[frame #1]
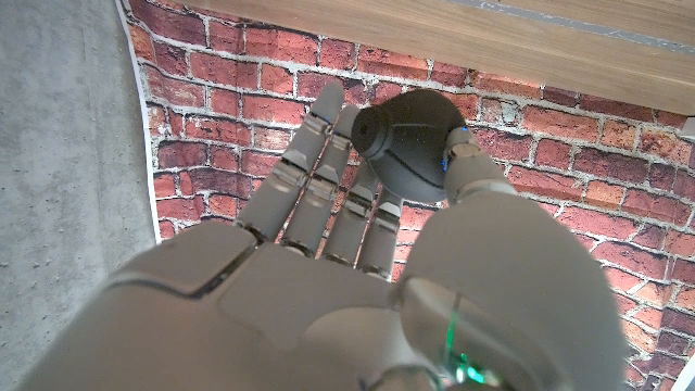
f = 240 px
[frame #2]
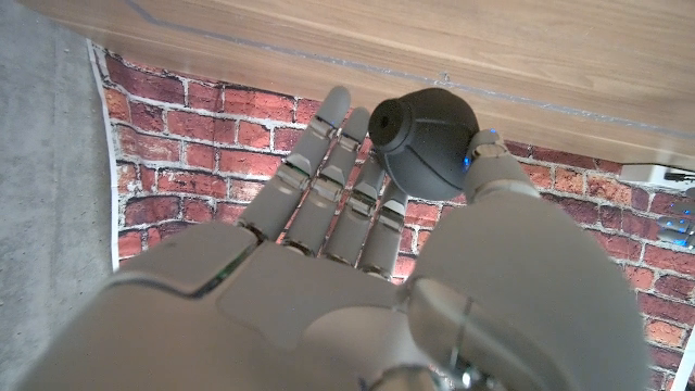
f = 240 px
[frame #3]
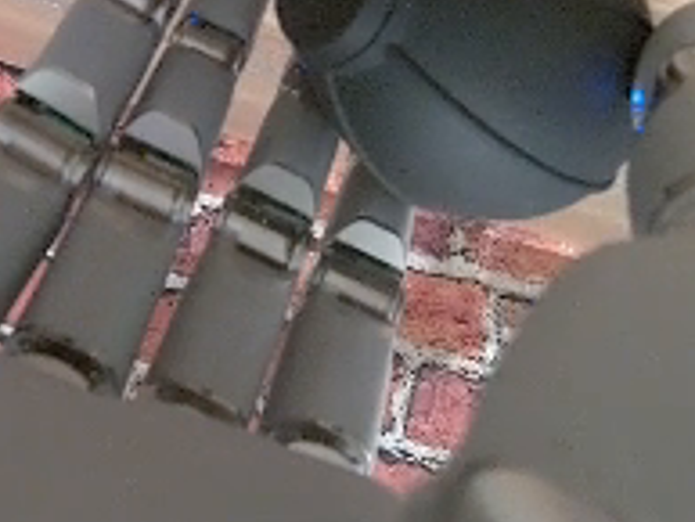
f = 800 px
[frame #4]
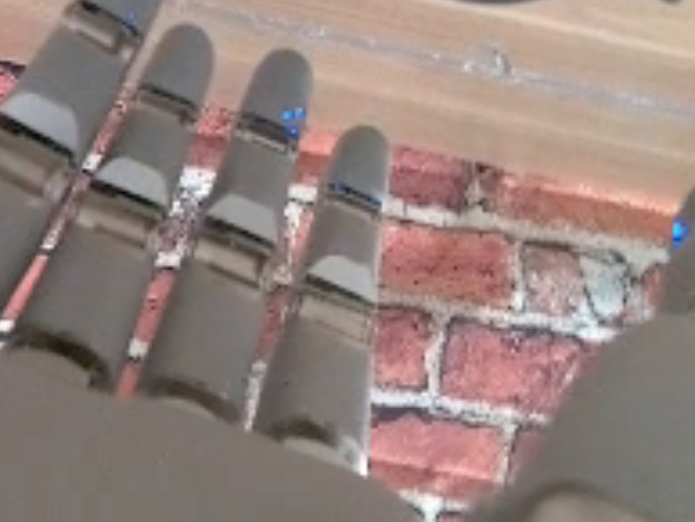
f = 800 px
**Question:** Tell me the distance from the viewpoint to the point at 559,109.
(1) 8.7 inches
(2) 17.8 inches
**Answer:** (2) 17.8 inches

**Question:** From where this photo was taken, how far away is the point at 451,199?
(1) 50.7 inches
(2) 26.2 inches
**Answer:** (2) 26.2 inches

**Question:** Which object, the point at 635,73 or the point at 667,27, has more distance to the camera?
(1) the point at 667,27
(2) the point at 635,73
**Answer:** (2) the point at 635,73

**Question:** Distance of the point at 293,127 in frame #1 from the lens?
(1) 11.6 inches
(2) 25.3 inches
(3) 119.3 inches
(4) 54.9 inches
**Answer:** (2) 25.3 inches

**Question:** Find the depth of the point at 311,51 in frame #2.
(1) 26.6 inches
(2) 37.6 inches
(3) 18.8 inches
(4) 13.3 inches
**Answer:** (4) 13.3 inches

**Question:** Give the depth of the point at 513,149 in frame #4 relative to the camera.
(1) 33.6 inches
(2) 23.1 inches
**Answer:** (2) 23.1 inches

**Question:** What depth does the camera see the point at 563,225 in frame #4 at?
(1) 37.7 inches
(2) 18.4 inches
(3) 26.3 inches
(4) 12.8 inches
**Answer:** (3) 26.3 inches

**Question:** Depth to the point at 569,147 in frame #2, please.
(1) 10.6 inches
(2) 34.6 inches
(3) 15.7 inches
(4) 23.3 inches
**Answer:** (4) 23.3 inches

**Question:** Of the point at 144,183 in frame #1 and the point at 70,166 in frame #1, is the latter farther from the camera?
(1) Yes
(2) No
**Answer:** (2) No

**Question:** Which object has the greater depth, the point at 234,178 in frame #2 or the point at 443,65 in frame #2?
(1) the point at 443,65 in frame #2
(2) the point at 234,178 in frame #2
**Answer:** (2) the point at 234,178 in frame #2

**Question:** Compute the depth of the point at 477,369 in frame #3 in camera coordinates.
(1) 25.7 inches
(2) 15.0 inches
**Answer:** (1) 25.7 inches

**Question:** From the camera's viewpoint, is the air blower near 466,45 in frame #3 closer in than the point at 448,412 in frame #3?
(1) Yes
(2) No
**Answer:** (1) Yes

